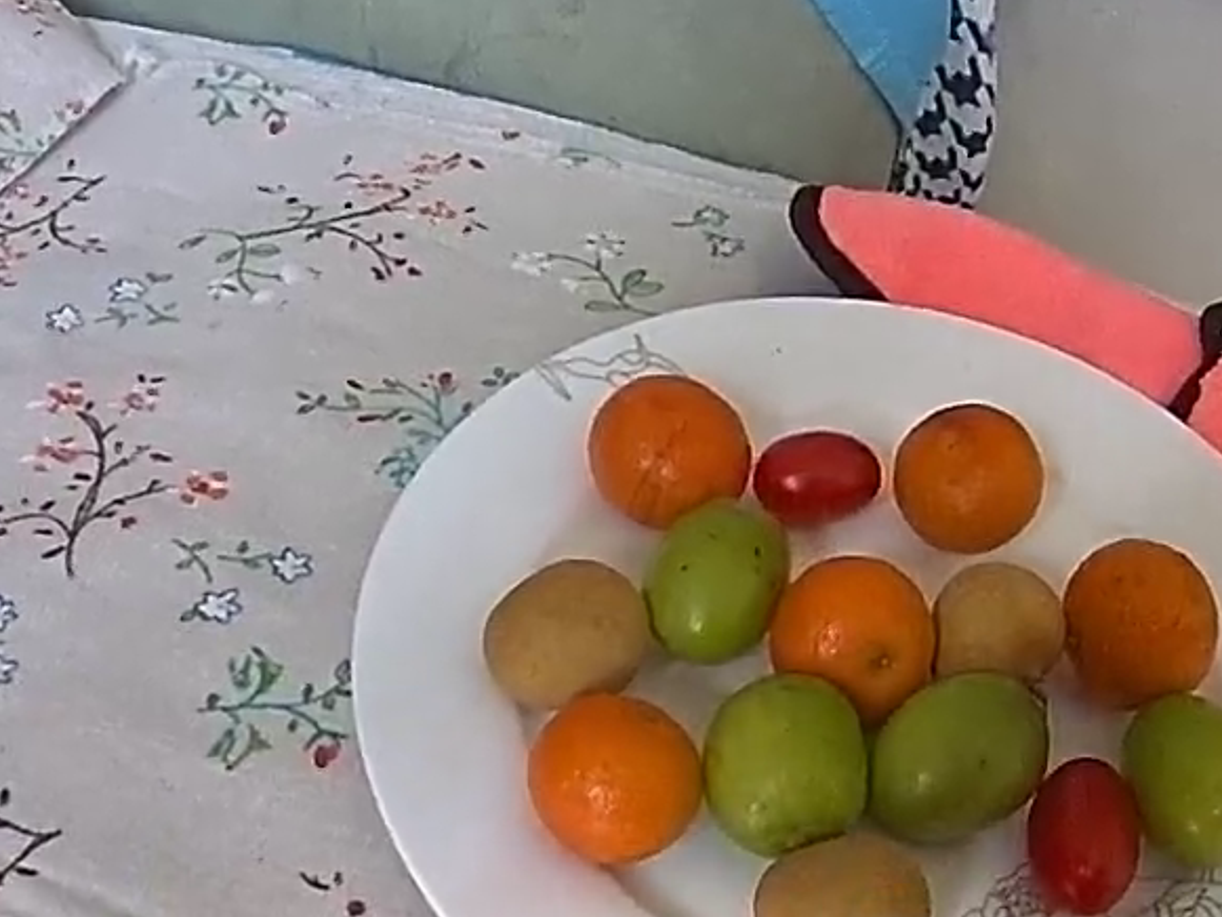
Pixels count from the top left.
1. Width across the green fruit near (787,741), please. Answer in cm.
3.0 centimetres
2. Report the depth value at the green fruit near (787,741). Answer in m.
0.266 metres
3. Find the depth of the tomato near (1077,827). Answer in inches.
10.2 inches
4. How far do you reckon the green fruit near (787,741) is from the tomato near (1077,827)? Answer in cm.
5.6 centimetres
